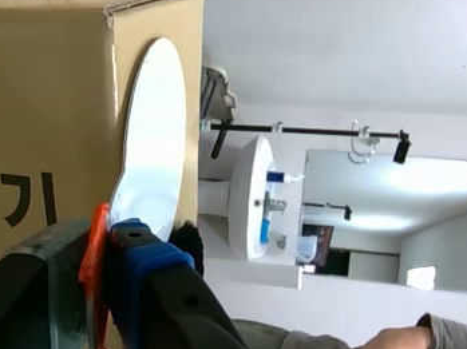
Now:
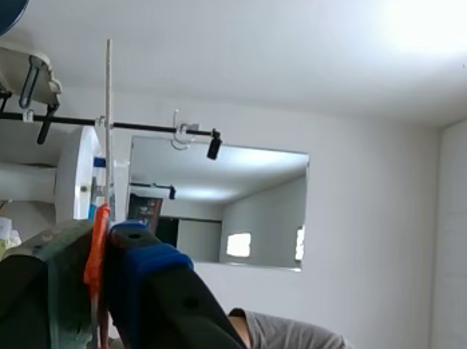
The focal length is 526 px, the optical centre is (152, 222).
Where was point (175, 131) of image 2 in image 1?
[357, 135]
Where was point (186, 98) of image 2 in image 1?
[366, 109]
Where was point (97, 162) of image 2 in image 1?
[270, 176]
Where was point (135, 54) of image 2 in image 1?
[313, 63]
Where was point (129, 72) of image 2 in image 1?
[305, 84]
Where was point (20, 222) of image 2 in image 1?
hidden
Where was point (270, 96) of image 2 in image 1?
[466, 102]
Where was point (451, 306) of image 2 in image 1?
out of view
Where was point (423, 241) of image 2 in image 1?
out of view
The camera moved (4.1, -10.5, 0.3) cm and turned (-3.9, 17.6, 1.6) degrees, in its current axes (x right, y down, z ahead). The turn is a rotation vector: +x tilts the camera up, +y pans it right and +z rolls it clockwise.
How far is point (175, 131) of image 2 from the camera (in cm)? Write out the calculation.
Match in image 1: (357, 135)
Lens distortion: small
With the camera's turn undone = (357, 135) rotated by (3.9, -17.6, -1.6) degrees = (185, 101)
Shift in y = 101 - 131 = -30 px
Pixels from centre = 101 - 222 = -121 px
Depth = (focal length × move down - pixels from centre × move ahead) / shift = (526 × (-10.5) - (-121) × 0.3) / (-30) = (-5523 - (-36.3)) / (-30) = -5486.7 / (-30) = 182.9 cm
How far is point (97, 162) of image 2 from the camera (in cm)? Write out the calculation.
Match in image 1: (270, 176)
Lens distortion: small
With the camera's turn undone = (270, 176) rotated by (3.9, -17.6, -1.6) degrees = (105, 140)
Shift in y = 140 - 162 = -22 px
Pixels from centre = 140 - 222 = -82 px
Depth = (focal length × move down - pixels from centre × move ahead) / shift = (526 × (-10.5) - (-82) × 0.3) / (-22) = (-5523 - (-24.6)) / (-22) = -5498.4 / (-22) = 249.9 cm
